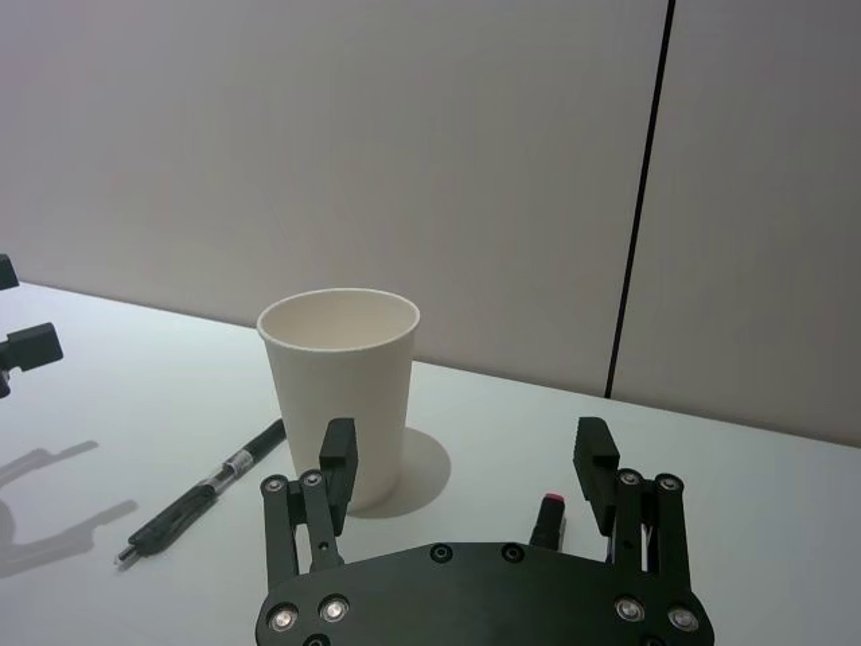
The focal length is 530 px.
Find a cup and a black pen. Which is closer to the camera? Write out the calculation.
Cup: pixel (337, 357), depth ≈ 25.4 cm
Black pen: pixel (166, 528), depth ≈ 28.6 cm
Depths: 25.4 < 28.6
Closer to the camera: cup
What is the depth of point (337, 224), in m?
0.465
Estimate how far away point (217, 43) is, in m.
0.440
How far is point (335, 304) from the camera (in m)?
0.328
